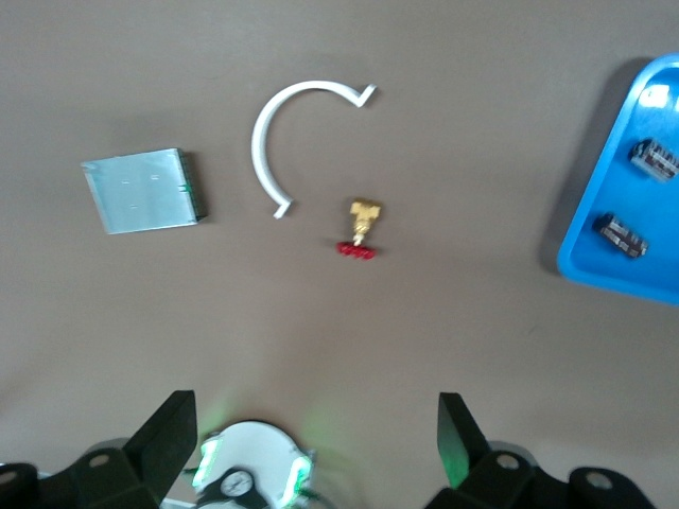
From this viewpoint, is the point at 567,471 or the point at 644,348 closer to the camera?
the point at 644,348

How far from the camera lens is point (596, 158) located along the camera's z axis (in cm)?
48.9

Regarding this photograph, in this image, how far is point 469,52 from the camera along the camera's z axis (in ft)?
1.519

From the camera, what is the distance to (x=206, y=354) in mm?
656

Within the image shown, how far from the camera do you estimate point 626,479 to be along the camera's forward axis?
9.7 centimetres

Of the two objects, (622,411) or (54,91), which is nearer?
(54,91)

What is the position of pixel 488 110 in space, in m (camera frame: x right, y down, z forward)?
(0.172, -0.175, 0.483)

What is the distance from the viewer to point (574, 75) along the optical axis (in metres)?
0.460

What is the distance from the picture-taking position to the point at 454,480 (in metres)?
0.123

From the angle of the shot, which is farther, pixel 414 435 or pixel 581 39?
pixel 414 435

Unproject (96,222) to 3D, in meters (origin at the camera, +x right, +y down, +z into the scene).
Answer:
(-0.358, -0.053, 0.592)

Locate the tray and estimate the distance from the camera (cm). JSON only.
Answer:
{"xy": [616, 196], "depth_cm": 50.0}

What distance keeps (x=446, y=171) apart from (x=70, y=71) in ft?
1.616

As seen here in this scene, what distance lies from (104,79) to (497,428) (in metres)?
0.751

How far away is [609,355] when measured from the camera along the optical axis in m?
0.582

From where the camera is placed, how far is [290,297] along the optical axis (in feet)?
1.977

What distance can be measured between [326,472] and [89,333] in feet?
1.524

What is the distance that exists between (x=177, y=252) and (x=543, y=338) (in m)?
0.541
